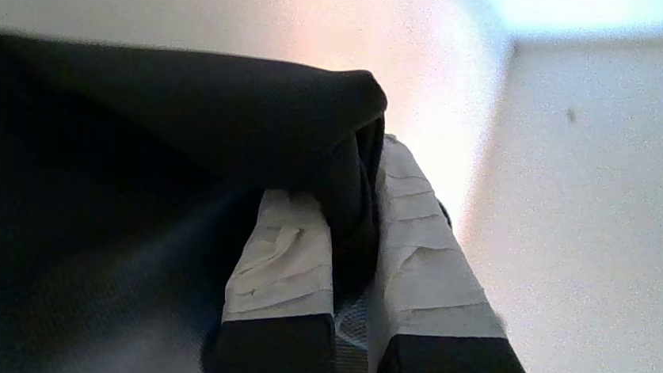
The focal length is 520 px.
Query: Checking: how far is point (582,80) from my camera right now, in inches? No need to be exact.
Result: about 29 in
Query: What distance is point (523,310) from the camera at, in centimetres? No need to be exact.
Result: about 67 cm
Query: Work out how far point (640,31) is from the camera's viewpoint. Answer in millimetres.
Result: about 690 mm
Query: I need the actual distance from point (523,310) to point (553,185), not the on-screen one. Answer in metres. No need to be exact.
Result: about 0.17 m
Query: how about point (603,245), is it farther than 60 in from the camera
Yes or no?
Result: no
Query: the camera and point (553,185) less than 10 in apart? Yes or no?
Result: no
